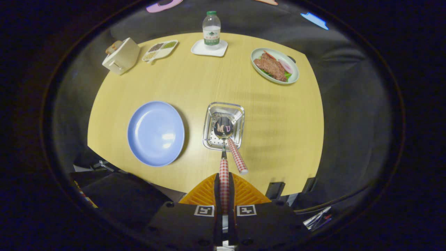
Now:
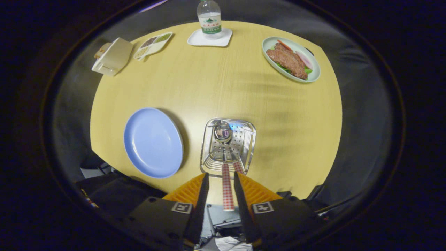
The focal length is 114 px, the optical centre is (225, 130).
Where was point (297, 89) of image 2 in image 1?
[278, 91]
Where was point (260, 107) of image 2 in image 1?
[248, 105]
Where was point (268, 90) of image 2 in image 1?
[255, 91]
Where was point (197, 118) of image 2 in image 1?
[197, 115]
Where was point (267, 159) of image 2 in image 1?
[256, 147]
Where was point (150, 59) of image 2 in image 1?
[157, 63]
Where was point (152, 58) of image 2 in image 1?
[159, 62]
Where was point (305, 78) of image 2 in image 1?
[285, 80]
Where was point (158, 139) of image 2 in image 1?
[160, 130]
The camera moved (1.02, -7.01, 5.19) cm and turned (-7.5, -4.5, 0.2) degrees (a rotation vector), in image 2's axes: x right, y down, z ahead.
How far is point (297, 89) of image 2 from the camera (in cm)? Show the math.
In image 1: (278, 91)
Lens distortion: too large to triangulate
Depth by eye ≈ 26.1 cm
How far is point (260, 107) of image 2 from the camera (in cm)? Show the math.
In image 1: (248, 105)
Lens distortion: too large to triangulate
Depth by eye ≈ 26.8 cm
